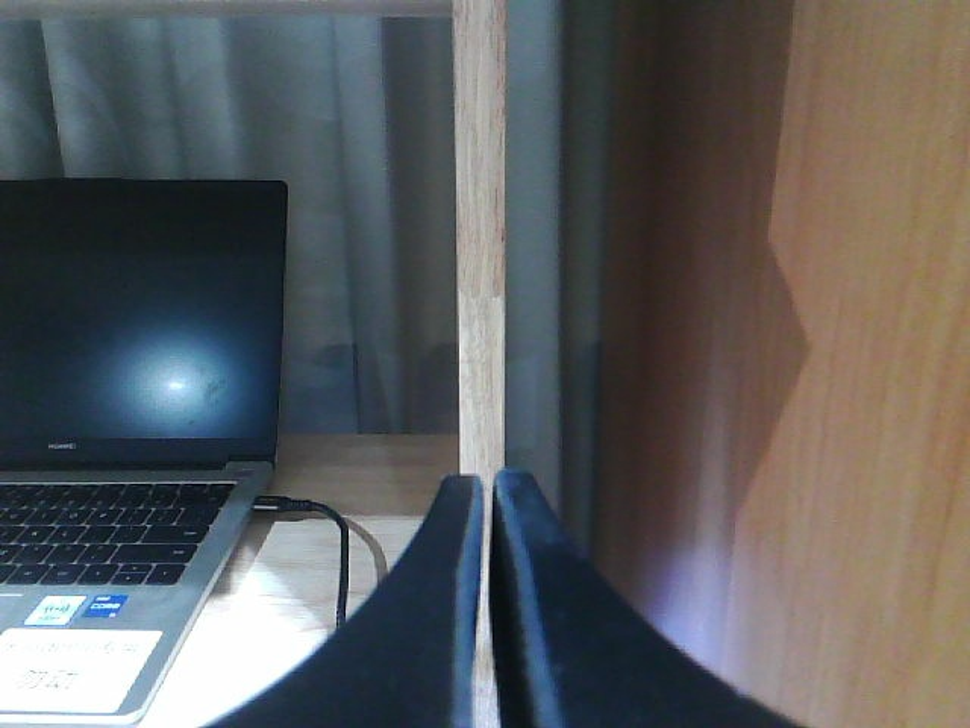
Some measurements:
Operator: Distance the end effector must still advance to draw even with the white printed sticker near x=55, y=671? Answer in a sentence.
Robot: Along the gripper's pointing direction, the white printed sticker near x=55, y=671 lies ahead of the fingertips by 169 millimetres.
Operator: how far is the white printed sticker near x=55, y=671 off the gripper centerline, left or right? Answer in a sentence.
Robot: Measured left/right from the fingertips, the white printed sticker near x=55, y=671 sits 199 millimetres to the left.
